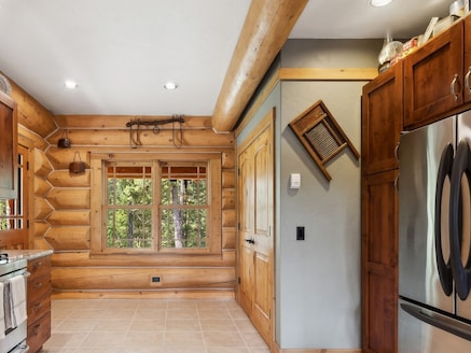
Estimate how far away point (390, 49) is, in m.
2.314
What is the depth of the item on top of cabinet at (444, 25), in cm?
190.9
